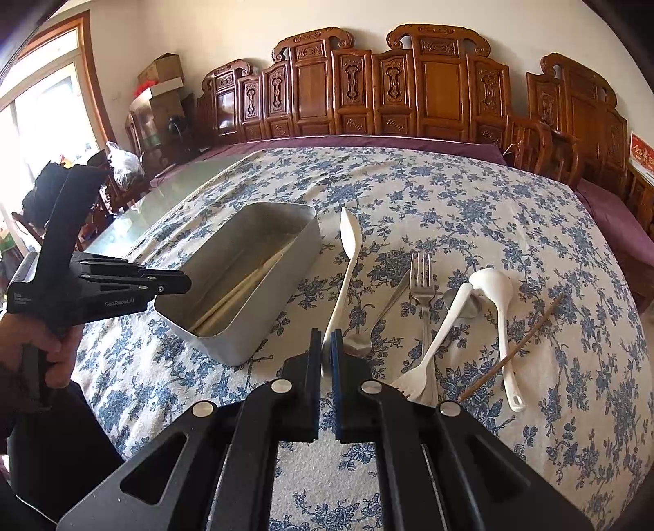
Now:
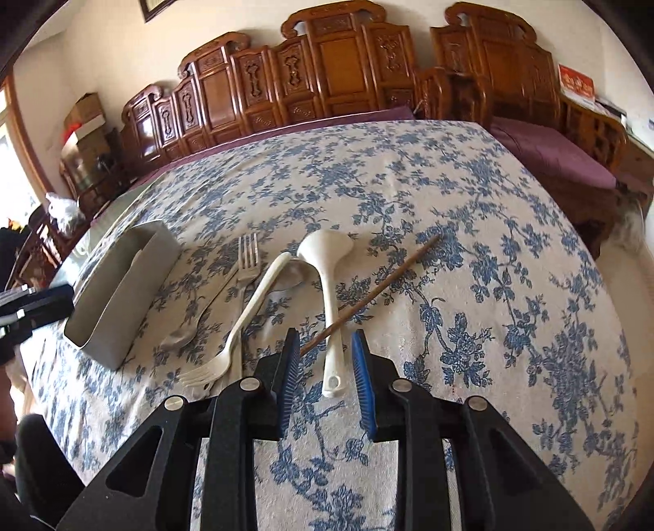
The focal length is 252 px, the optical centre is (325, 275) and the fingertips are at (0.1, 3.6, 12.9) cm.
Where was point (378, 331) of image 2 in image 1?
[533, 364]
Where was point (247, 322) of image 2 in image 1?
[440, 343]
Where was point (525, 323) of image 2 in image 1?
[606, 372]
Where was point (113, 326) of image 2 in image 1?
[250, 318]
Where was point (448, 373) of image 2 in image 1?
[569, 399]
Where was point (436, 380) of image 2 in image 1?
[563, 403]
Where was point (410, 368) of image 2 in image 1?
[552, 393]
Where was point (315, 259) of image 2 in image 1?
[494, 296]
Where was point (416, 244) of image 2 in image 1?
[549, 298]
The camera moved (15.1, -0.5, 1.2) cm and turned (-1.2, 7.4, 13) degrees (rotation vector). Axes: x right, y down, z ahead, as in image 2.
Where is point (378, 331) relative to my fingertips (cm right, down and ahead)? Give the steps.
Same point in image 1: (533, 364)
Lens distortion: too large to triangulate
Depth by eye ~ 18.3 cm
Right of the camera ~ 4.0 cm
Down from the camera ~ 4.2 cm
From the fingertips = (right, down, depth) - fingertips = (4.0, 4.2, 18.3) - (0.1, 3.6, 12.9) = (3.9, 0.6, 5.4) cm
Between the fingers? no
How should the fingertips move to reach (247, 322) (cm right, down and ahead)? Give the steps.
Same point in image 1: (440, 343)
Lens distortion: too large to triangulate
Depth by eye ~ 20.2 cm
Right of the camera ~ -6.5 cm
Down from the camera ~ 4.0 cm
From the fingertips = (right, down, depth) - fingertips = (-6.5, 4.0, 20.2) - (0.1, 3.6, 12.9) = (-6.6, 0.4, 7.3) cm
Between the fingers? no
